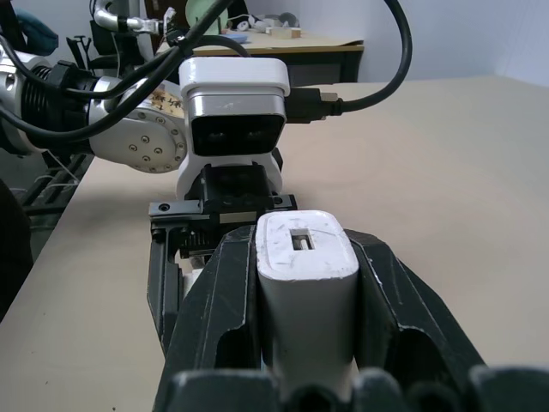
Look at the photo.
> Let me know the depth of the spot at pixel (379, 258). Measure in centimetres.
The z-distance from the camera to the spot at pixel (379, 258) is 7 cm.
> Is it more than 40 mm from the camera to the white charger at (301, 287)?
yes
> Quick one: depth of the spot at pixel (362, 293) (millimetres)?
The spot at pixel (362, 293) sits 70 mm from the camera.
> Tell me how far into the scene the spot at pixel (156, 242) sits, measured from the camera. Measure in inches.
Looking through the camera, the spot at pixel (156, 242) is about 7 in away.
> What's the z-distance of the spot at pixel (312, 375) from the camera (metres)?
The range from the camera to the spot at pixel (312, 375) is 0.08 m.
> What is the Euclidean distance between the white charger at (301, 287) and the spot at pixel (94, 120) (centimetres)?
The actual distance between the white charger at (301, 287) and the spot at pixel (94, 120) is close to 22 cm.
